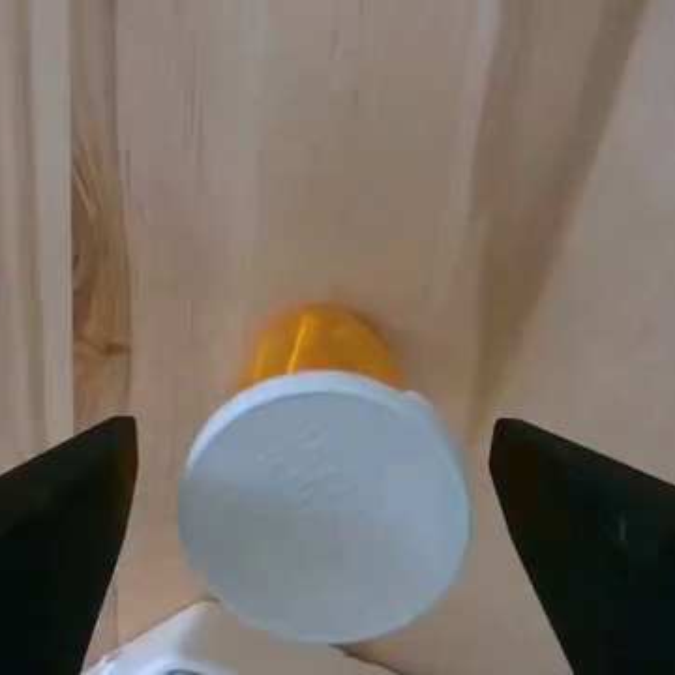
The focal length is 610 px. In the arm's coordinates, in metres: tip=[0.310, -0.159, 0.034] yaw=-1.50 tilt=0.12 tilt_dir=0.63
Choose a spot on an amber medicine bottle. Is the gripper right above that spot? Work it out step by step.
Amber medicine bottle: pixel (323, 492)
Going straight down, the gripper lands at: (328, 448)
Offset right in the image ≈ -0.001 m
Offset up in the image ≈ 0.002 m
Image right, in the arm's axes = (cos(yaw), sin(yaw)) = (cos(-1.50), sin(-1.50)) = (0.071, -0.997)
Image up, in the arm's axes = (-sin(yaw), cos(yaw)) = (0.997, 0.071)
Move = offset right * image right + offset up * image up = -0.001 * (0.071, -0.997) + 0.002 * (0.997, 0.071) = (0.002, 0.001) m
Target = tip + move = (0.310, -0.159) + (0.002, 0.001) = (0.312, -0.158) m
Distance to move = sqrt(0.002^2 + 0.001^2) = 0.002 m
Lined up (within 0.02 m)? 0.002 < 0.02, so yes
